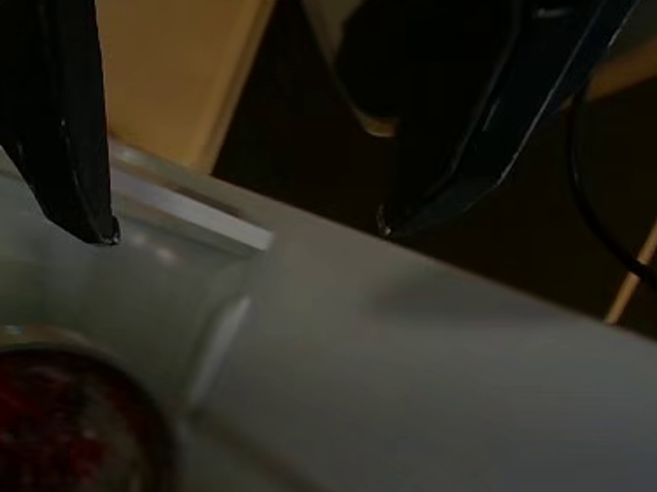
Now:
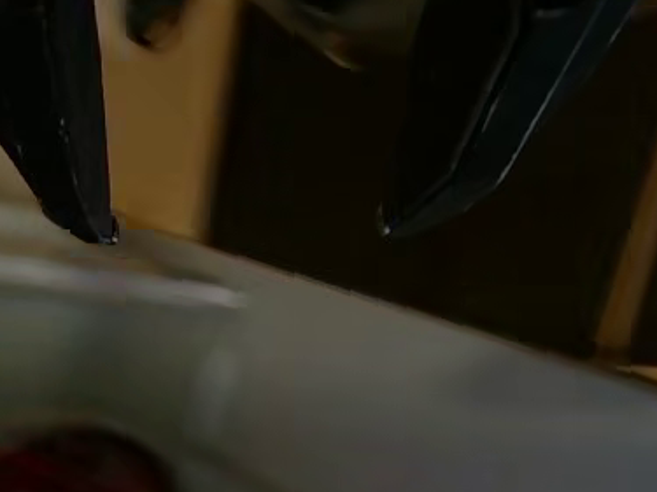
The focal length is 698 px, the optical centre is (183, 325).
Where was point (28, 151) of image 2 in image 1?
on the gripper
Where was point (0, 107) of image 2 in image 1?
on the gripper
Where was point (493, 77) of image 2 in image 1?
on the gripper
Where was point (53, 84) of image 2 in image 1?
on the gripper
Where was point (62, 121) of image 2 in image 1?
on the gripper
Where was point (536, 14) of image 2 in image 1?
on the gripper
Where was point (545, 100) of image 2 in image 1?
on the gripper
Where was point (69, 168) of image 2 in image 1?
on the gripper
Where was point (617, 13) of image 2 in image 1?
on the gripper
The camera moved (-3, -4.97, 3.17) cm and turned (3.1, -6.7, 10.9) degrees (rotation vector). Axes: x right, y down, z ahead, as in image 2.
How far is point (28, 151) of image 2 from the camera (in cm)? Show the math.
Same point in image 1: it moves with the camera, so can't triangulate
Estimated depth ≈ 8.6 cm
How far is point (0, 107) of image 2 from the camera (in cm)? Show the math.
Same point in image 1: it moves with the camera, so can't triangulate
Estimated depth ≈ 8.1 cm
